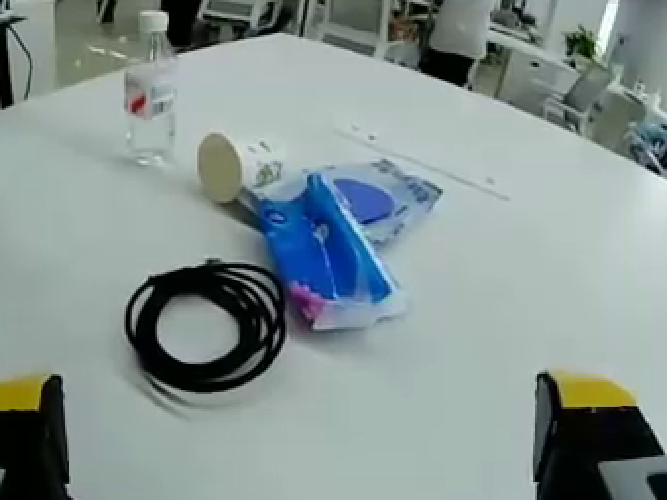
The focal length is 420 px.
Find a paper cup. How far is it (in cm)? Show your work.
Pixel: (231, 164)
Endpoints: (197, 168), (284, 168)
Size in the image = 284 − 197 = 87 px
True size ≈ 9.2 cm
Distance = focal length × true size ÷ size in the image = 420 × 9.2 ÷ 87 = 44.4 cm
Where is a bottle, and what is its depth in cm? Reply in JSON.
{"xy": [152, 79], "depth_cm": 41.5}
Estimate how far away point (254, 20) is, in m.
2.914
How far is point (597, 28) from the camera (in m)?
4.035
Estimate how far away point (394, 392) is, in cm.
26.6
